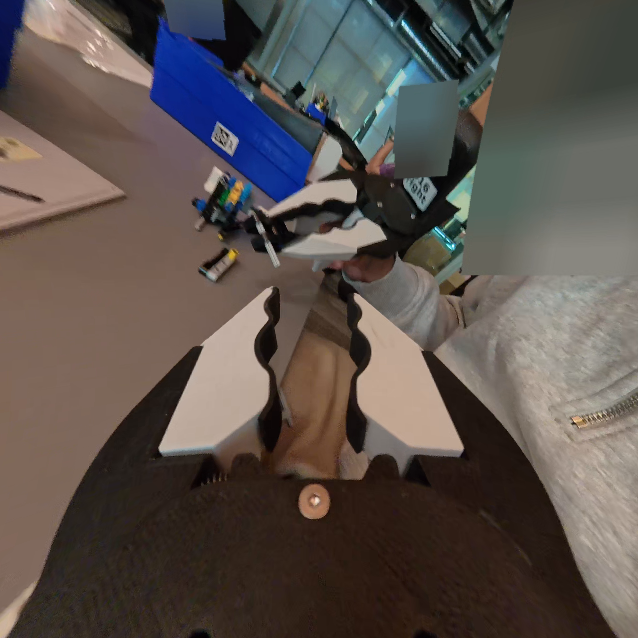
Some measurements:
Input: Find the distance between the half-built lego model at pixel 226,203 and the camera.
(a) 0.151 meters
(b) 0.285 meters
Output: b
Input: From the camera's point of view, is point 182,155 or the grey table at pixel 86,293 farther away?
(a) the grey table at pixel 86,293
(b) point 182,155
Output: b
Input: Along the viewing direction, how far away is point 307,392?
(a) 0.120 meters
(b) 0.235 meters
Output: b
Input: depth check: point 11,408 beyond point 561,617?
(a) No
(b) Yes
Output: b
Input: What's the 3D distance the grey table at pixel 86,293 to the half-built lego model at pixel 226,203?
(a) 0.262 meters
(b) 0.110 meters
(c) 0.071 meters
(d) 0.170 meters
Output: d
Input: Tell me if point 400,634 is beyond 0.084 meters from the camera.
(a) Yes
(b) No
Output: b
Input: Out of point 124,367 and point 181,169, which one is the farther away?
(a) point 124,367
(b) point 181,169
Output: b
